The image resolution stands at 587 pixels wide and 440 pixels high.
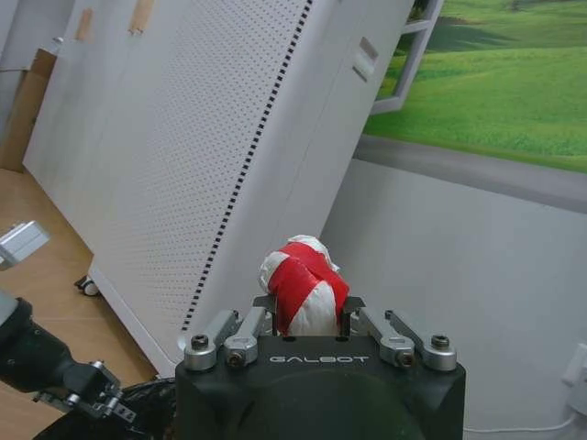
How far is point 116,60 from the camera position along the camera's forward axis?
1.433m

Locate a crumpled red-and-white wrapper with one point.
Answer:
(304,287)

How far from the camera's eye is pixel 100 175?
4.268ft

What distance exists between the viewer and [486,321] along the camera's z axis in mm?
848

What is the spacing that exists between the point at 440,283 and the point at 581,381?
0.333m

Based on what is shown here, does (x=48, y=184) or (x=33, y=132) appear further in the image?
(x=33, y=132)

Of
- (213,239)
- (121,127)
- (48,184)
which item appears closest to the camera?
(213,239)

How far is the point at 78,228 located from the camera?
4.407ft

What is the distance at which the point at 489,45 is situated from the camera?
0.972m

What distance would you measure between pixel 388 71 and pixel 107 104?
106.3cm

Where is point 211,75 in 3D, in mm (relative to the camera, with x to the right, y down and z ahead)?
(-181, -347, 840)

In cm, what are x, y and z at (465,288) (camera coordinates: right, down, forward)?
(44.3, 16.4, 89.3)

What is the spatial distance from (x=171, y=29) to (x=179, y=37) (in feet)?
0.669

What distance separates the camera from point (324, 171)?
2.733 feet

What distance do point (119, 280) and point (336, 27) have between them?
800 millimetres

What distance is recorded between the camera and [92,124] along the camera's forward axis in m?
1.477

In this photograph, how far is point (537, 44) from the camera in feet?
2.934

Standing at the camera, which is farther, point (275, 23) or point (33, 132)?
point (33, 132)
